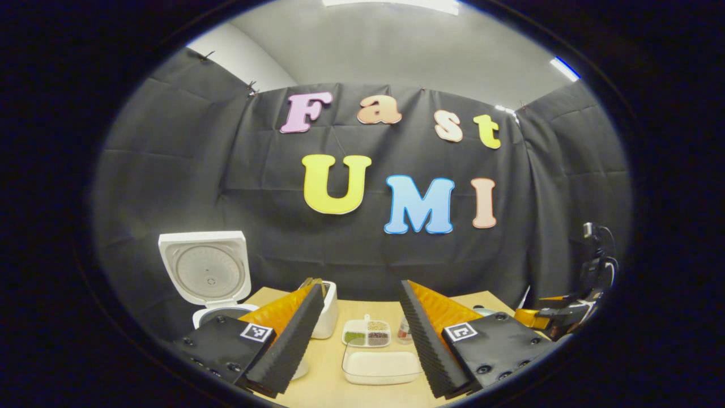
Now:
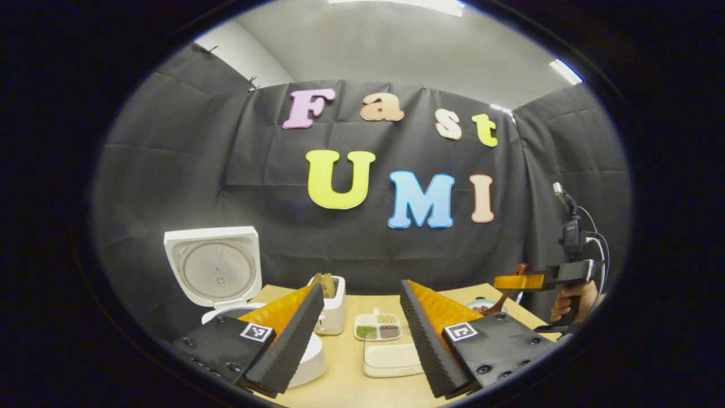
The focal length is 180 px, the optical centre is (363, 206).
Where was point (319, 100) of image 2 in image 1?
[316, 103]
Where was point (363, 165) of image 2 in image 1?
[359, 170]
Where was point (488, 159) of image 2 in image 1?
[490, 162]
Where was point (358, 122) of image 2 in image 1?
[355, 125]
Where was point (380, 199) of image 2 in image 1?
[377, 204]
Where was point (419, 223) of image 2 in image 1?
[417, 229]
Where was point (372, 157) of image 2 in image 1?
[369, 161]
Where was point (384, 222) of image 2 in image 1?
[381, 228]
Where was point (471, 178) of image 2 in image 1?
[472, 181]
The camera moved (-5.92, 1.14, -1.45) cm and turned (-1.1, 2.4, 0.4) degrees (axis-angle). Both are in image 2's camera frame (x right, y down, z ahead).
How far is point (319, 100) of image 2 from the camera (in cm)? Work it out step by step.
Same point in image 1: (316, 103)
Lens distortion: too large to triangulate
Depth ≈ 89.4 cm
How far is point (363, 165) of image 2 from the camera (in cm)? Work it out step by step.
Same point in image 1: (359, 170)
Lens distortion: small
With the camera's turn undone = (359, 170) rotated by (1.1, -2.4, -0.4) degrees = (351, 166)
Disparity in x = 351 − 363 = -12 px
Pixels from centre = 351 − 363 = -12 px
Depth = (focal length × move right − pixels from centre × move ahead) / disparity = (180 × (-5.92) − (-12) × (-1.45)) / (-12) = (-1065.6 − 17.4) / (-12) = -1083 / (-12) = 90.2 cm
